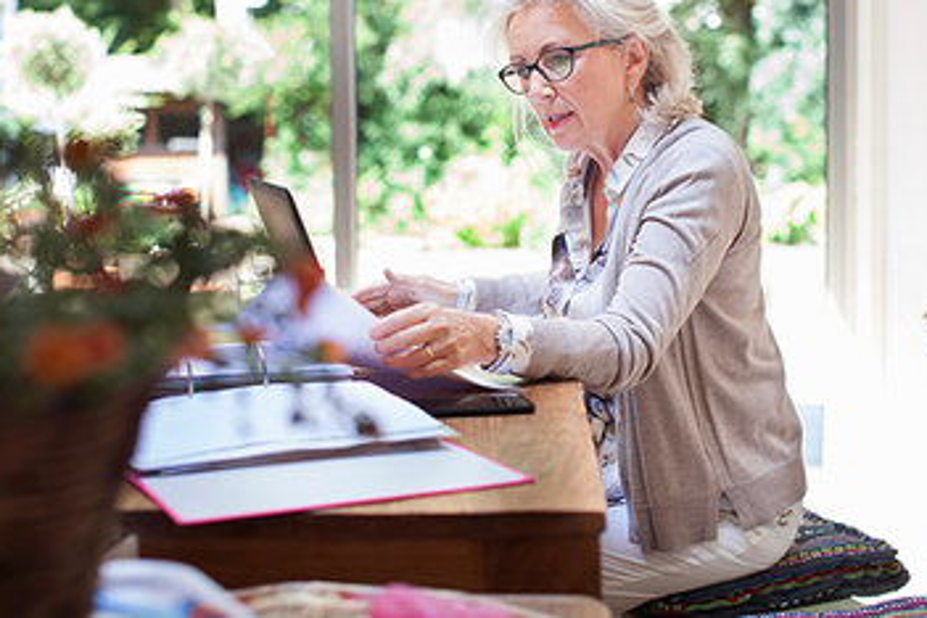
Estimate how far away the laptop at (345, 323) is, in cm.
162.6
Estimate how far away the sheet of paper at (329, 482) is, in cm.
114.1
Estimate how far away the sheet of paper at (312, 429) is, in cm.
129.6
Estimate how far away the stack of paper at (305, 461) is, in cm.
120.3
